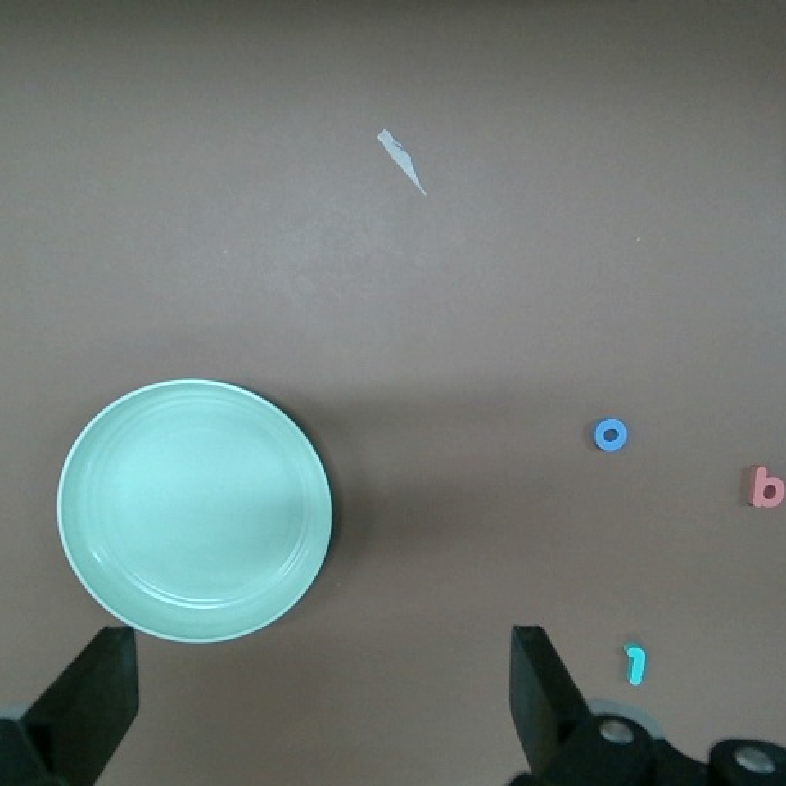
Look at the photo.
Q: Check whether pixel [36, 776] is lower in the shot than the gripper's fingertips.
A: Yep.
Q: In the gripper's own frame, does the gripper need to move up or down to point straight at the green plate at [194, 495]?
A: Down.
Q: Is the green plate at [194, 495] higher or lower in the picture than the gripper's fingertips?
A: Higher.
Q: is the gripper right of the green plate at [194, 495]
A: Yep.
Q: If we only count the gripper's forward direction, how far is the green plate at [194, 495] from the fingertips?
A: 12.4 in forward.
